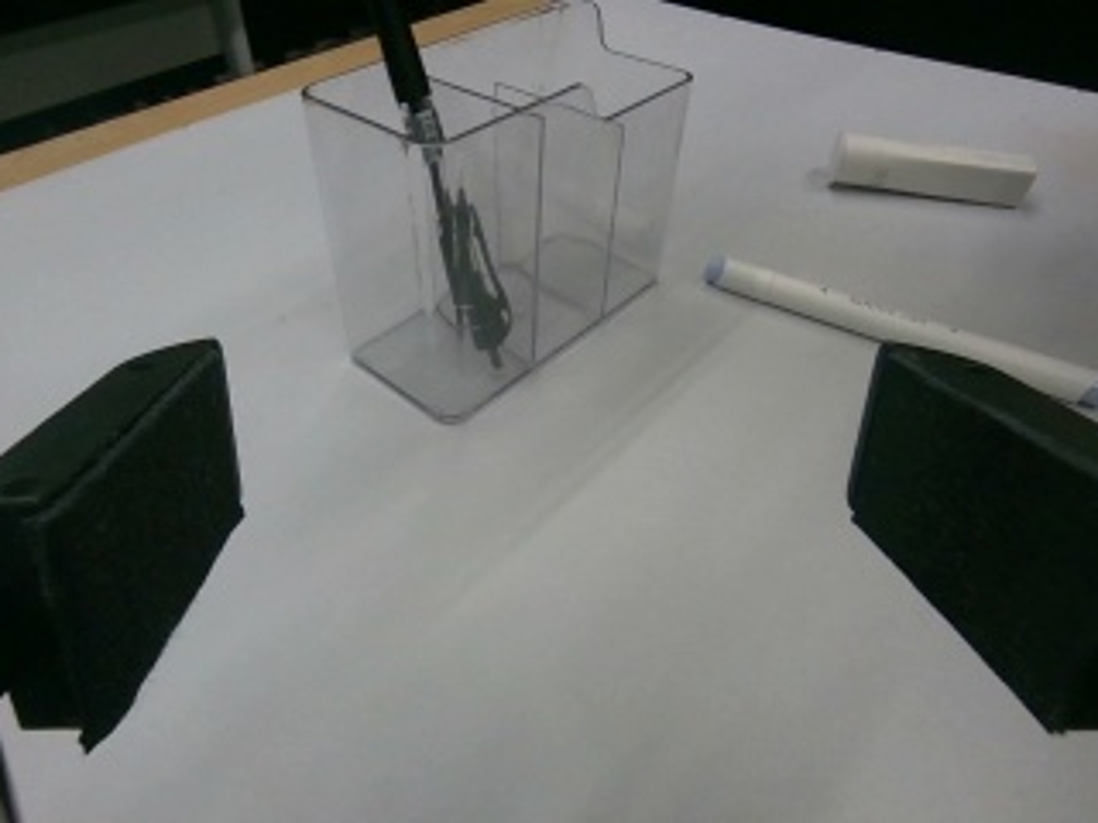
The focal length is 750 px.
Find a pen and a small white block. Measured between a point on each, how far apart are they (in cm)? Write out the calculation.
Pen: pixel (451, 221), depth ≈ 21.1 cm
Small white block: pixel (935, 166), depth ≈ 36.3 cm
Offset in the image plane ≈ 23.9 cm
Depth offset = 36.3 − 21.1 = 15.2 cm
Straight-line distance = √(offset in the image plane² + depth offset²) = √(23.9² + 15.2²) = 28.3 cm
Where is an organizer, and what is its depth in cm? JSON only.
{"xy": [502, 207], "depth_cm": 22.2}
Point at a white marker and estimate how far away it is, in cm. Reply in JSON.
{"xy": [897, 324], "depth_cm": 28.4}
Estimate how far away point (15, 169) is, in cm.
45.8
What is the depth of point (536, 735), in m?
0.182
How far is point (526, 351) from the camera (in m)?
0.272
